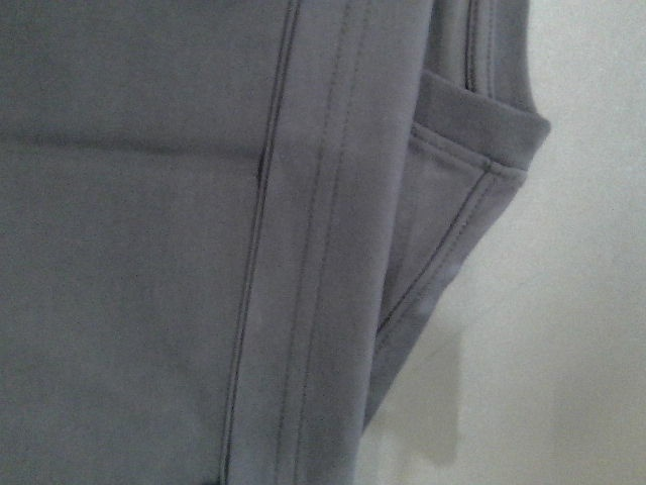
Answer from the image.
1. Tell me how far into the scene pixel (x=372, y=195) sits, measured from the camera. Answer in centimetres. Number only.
14.8
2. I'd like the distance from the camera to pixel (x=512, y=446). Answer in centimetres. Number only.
16.6
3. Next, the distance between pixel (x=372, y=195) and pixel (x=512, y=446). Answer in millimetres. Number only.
103
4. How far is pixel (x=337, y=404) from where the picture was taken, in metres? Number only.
0.147
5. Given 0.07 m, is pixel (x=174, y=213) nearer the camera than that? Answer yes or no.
No.
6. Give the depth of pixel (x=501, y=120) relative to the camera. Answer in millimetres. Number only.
155
